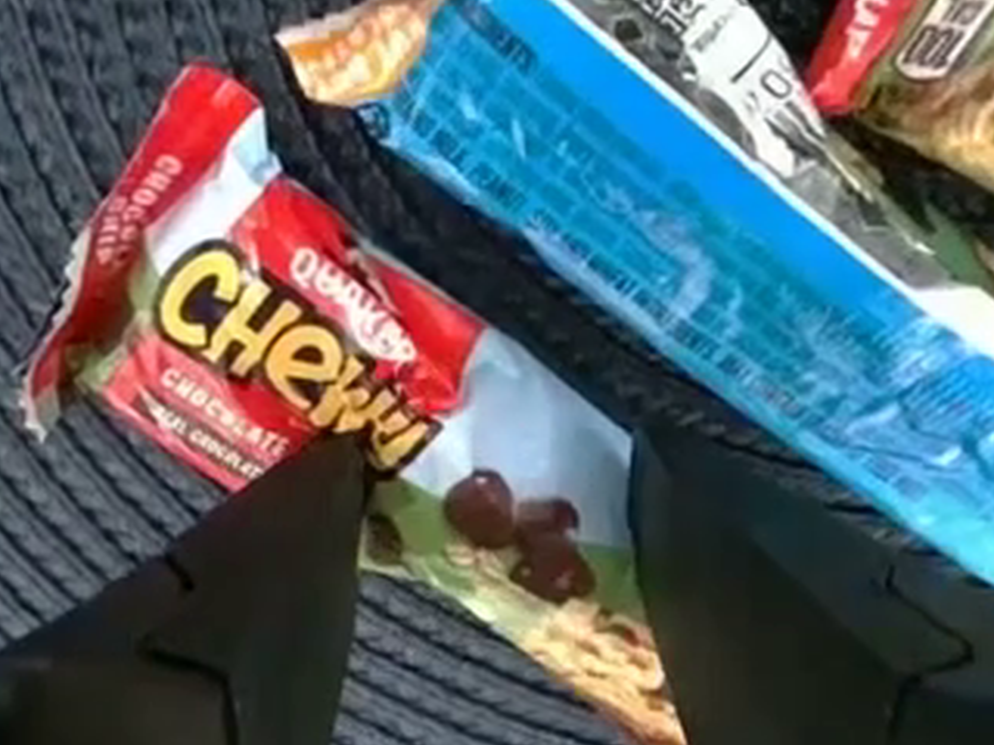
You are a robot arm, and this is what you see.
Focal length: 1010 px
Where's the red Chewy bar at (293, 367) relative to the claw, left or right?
Left
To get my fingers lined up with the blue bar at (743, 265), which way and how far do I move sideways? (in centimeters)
2.2cm right
